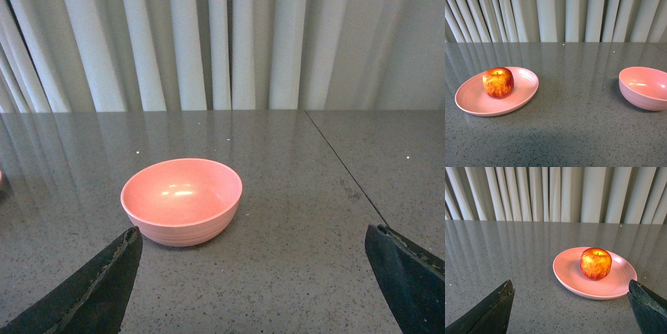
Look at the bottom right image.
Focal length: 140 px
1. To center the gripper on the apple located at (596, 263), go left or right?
Right.
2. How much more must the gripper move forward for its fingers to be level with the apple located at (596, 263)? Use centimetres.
Still 16.2 cm.
